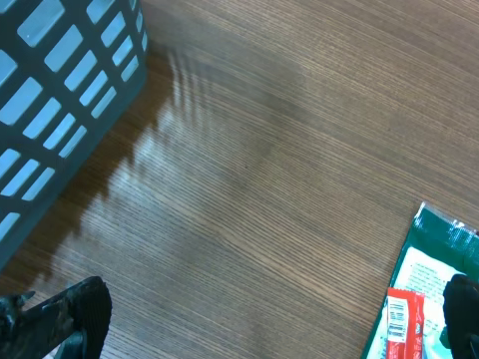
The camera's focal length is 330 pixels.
The lateral offset of the green foil packet seen at [448, 249] from the gripper fingertips is 154mm right.
Judging by eye, the green foil packet seen at [448, 249] is 293mm from the camera.
